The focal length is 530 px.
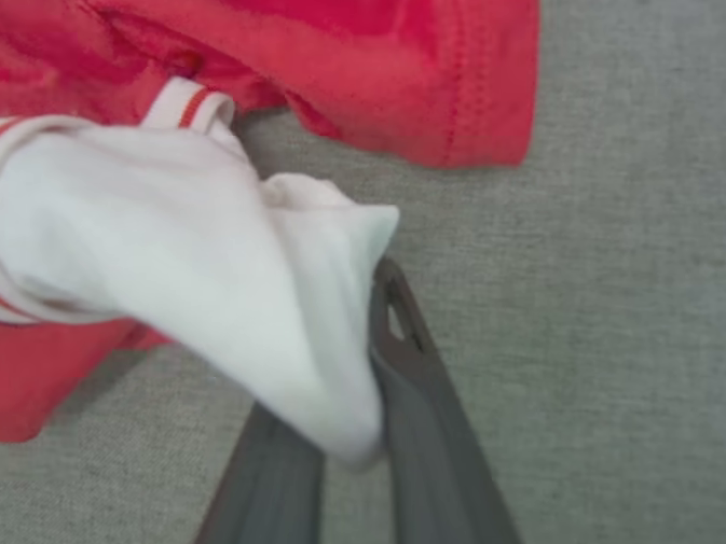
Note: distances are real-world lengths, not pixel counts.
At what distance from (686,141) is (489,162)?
0.05 meters

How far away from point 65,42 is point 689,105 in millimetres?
157

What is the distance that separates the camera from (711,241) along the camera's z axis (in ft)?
0.42

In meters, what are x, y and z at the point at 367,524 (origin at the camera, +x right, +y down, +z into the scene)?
(0.001, 0.064, 0.137)

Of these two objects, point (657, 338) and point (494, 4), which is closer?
point (494, 4)

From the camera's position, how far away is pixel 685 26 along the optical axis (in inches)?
5.28

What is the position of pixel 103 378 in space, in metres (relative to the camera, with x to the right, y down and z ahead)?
(-0.072, 0.029, 0.145)

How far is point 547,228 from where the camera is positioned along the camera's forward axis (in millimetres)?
133

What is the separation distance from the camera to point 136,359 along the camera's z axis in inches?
5.67

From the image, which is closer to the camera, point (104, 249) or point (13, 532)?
point (104, 249)

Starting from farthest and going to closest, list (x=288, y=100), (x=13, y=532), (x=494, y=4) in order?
(x=13, y=532) → (x=288, y=100) → (x=494, y=4)

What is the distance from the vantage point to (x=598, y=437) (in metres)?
0.13

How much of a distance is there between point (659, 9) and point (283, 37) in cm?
10.0

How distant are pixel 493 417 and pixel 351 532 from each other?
0.05 metres

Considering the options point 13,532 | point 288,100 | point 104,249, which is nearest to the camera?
point 104,249

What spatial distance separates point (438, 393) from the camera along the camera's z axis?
0.07 metres

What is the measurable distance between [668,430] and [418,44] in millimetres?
108

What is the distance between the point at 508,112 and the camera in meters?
0.11

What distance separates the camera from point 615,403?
0.13 meters

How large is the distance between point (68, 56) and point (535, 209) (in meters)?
0.12

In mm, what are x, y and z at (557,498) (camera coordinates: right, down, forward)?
(47, 55, 131)

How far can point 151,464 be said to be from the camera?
144 mm
